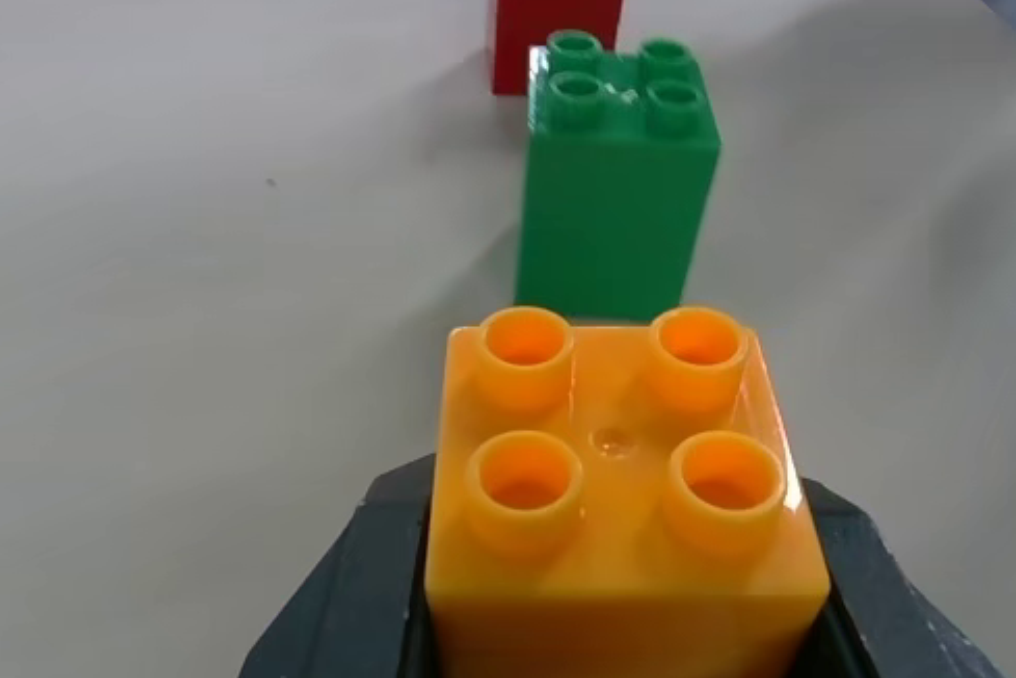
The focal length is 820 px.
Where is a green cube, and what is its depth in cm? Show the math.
Position in the image: (616, 175)
Edge pixels: (525, 171), (712, 184)
Size in pixels = sqrt((712 - 525)**2 + (184 - 171)**2) = 187 px
Physical size ~ 3.1 cm
Distance = focal length * physical size / size in pixels = 820 * 3.1 / 187 = 13.6 cm
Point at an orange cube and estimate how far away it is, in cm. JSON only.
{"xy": [611, 535], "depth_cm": 6.9}
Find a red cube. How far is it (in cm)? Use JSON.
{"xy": [557, 11], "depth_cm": 20.1}
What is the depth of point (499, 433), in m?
0.077
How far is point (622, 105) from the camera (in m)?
0.137
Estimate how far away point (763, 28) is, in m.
0.250
